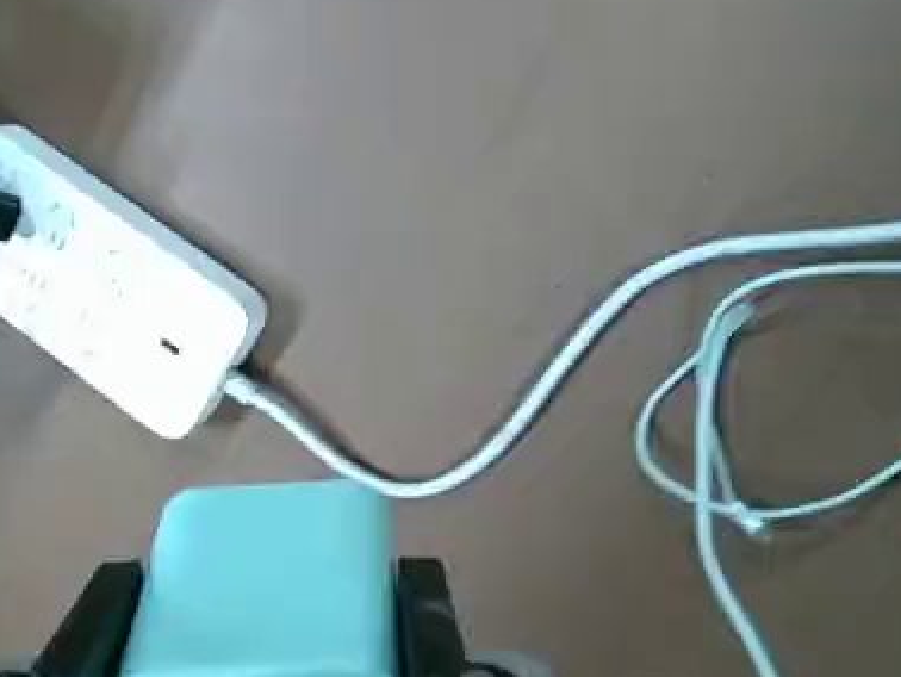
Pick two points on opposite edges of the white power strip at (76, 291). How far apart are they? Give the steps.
Physical size ≈ 9.2 cm
Endpoints: (39, 345), (137, 207)
Size in the image = sqrt((137 - 39)^2 + (345 - 207)^2) = 169 px
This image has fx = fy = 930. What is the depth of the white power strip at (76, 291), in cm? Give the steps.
Depth = focal length * physical size / size in the image = 930 * 9.2 / 169 = 50.6 cm
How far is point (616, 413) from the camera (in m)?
0.432
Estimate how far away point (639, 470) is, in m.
0.433
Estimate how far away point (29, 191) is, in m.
0.475
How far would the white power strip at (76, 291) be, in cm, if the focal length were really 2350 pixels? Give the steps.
Depth = focal length * physical size / size in the image = 2350 * 9.2 / 169 = 127.9 cm
